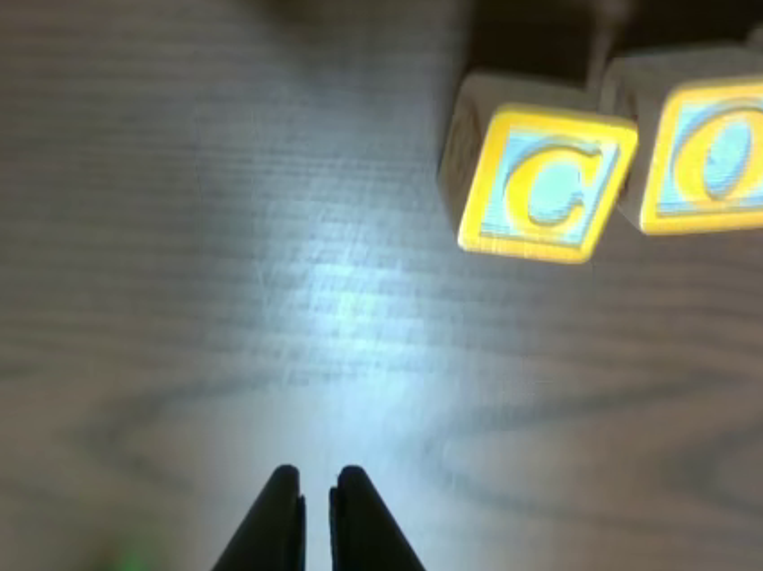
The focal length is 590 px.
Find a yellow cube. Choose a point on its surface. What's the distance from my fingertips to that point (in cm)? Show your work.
Where the fingertips would meet: at (307, 501), depth ~ 9.5 cm
Yellow cube: at (534, 167), depth ~ 11.5 cm
Ahead = object depth - fingertip depth = 11.5 - 9.5 = 2.0 cm
Right of the fingertips ~ 4.5 cm
Down from the fingertips ~ -5.9 cm
Straight-line distance = sqrt(ahead**2 + right**2 + down**2) = sqrt(2.0**2 + 4.5**2 + (-5.9)**2) = 7.7 cm
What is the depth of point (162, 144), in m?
0.146
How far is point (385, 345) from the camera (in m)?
0.179
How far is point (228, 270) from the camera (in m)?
0.166
